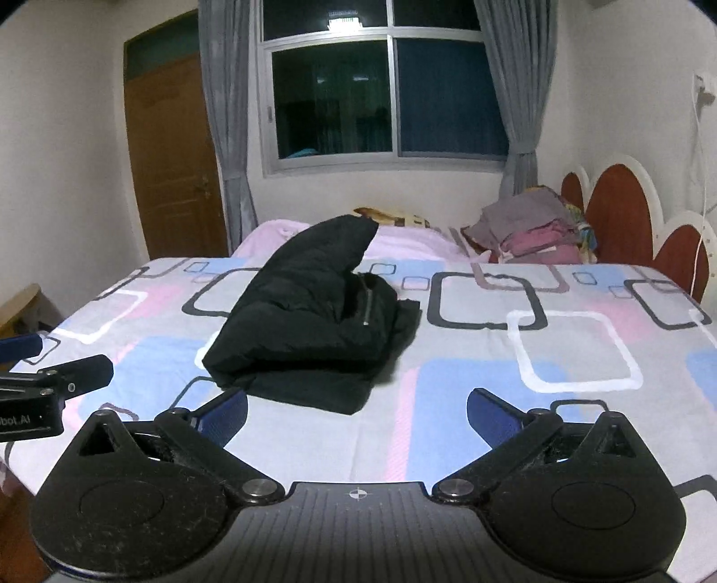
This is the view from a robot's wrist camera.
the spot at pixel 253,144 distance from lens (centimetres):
183
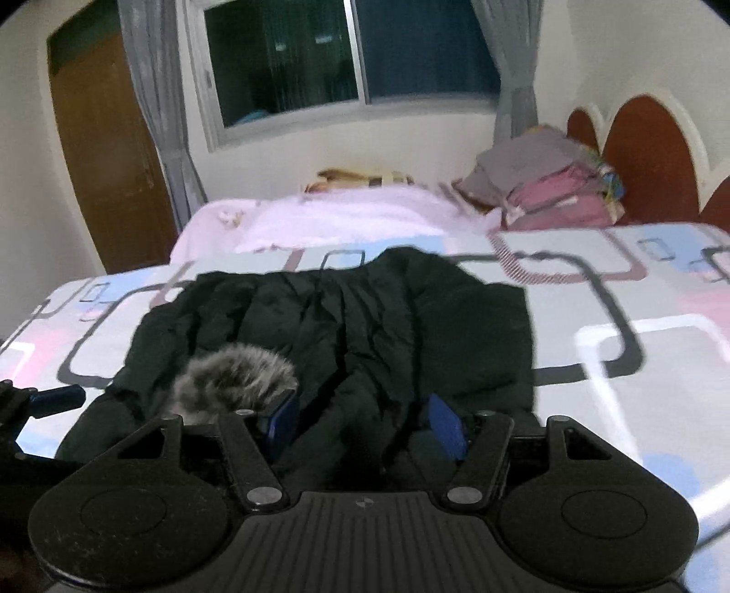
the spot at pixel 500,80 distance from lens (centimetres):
141
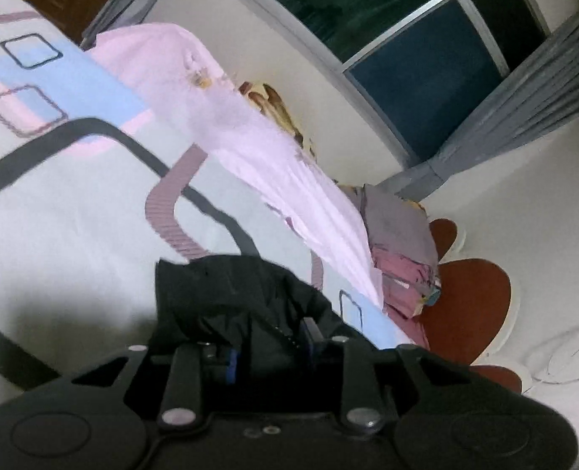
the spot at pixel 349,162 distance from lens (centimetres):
177
